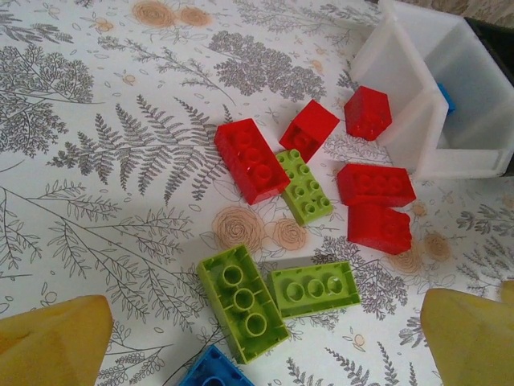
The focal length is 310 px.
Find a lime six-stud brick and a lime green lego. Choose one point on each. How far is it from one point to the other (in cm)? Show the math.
Lime six-stud brick: pixel (316, 289), depth ~ 22.1 cm
Lime green lego: pixel (254, 329), depth ~ 18.8 cm
Gap across the image ~ 4.6 cm
Depth gap = 22.1 - 18.8 = 3.3 cm
Straight-line distance = sqrt(gap across the image**2 + depth gap**2) = sqrt(4.6**2 + 3.3**2) = 5.7 cm
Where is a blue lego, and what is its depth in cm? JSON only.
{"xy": [213, 370], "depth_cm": 17.3}
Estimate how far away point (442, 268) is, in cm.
27.7
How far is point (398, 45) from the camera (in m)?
0.29
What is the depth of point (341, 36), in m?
0.40
